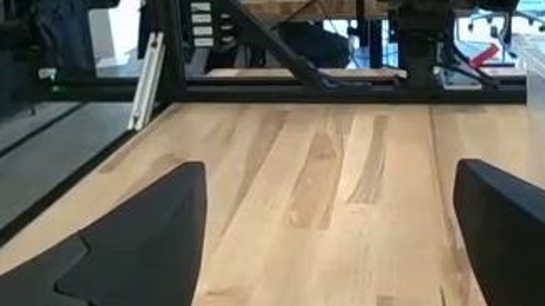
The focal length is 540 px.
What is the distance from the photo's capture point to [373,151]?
0.611 m

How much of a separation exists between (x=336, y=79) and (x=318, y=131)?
156 millimetres

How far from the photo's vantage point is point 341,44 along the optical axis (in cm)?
196.7

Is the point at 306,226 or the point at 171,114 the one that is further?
the point at 171,114

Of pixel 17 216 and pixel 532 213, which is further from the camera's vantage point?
pixel 17 216

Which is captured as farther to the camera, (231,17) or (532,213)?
(231,17)

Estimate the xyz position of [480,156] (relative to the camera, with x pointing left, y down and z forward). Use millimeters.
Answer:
(-223, 3, 577)

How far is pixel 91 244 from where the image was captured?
73 millimetres

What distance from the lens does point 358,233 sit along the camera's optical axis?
461 mm

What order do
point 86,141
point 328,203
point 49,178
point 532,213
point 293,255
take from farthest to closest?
1. point 86,141
2. point 49,178
3. point 328,203
4. point 293,255
5. point 532,213

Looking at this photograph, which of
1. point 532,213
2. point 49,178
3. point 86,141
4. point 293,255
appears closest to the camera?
point 532,213

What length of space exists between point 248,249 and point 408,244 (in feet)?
0.424

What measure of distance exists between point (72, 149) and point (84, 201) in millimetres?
157

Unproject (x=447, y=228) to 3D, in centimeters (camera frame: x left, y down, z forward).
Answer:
(-14.7, 6.2, 45.8)

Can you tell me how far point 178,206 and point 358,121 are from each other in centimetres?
62.4

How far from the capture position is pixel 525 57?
0.418m

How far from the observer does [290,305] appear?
38.7cm

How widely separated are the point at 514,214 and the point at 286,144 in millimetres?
556

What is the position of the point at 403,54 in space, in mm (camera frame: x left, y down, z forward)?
(-181, -136, 735)

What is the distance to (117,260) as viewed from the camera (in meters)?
0.069

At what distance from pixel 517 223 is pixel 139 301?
0.060m

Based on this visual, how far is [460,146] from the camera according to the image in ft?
1.979

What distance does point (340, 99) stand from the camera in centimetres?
76.7
